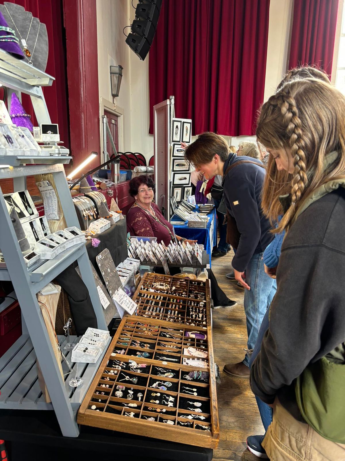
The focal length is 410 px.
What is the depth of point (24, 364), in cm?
136.3
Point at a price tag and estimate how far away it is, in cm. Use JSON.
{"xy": [124, 303], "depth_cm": 165.2}
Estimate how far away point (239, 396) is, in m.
2.109
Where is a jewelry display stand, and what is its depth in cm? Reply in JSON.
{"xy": [158, 376], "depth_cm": 131.2}
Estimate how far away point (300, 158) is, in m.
0.939
